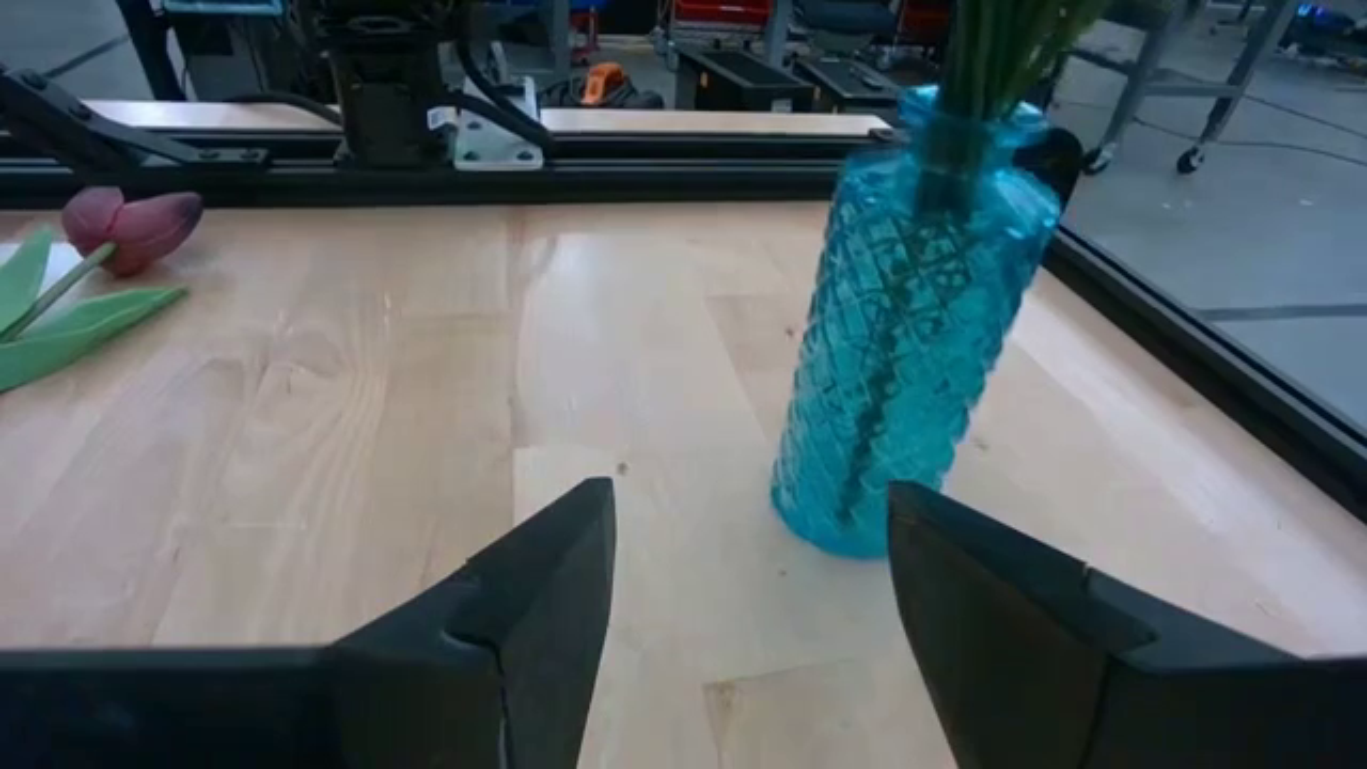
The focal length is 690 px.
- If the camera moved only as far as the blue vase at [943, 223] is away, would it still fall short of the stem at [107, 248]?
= yes
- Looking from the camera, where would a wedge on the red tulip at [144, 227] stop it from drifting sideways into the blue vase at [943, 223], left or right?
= right
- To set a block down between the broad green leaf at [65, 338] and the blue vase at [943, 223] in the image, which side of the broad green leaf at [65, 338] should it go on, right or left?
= right
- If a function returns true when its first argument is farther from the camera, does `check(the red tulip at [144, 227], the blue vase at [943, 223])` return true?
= yes
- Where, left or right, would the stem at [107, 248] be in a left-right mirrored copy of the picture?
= right
